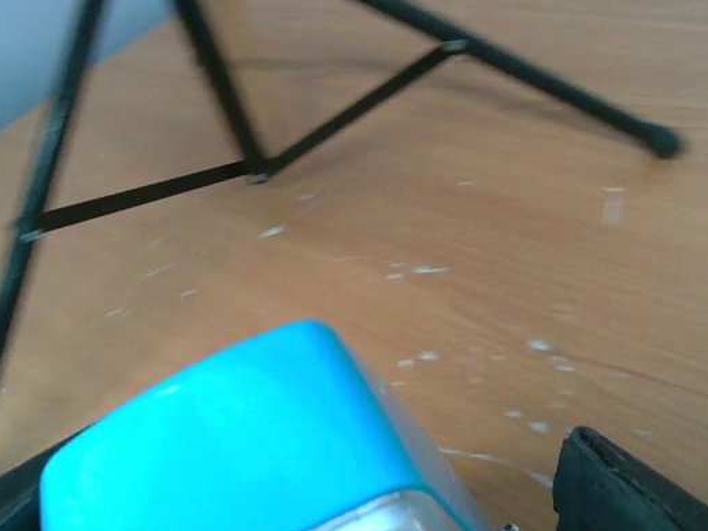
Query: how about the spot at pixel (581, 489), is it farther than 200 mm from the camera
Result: No.
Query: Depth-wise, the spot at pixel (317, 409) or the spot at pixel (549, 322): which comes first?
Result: The spot at pixel (317, 409).
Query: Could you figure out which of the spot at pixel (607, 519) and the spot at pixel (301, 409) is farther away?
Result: The spot at pixel (607, 519).
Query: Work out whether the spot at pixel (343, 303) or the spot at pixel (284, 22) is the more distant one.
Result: The spot at pixel (284, 22).
